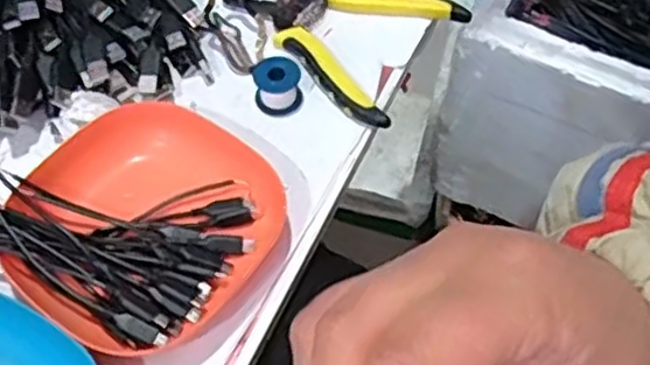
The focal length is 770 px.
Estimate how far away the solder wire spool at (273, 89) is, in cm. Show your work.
Opposite edges: (277, 55), (277, 116)
Real size: about 3.9 cm
Size in pixels = 116 - 55 = 61 px
Depth = focal length * real size / size in pixels = 770 * 3.9 / 61 = 49.2 cm
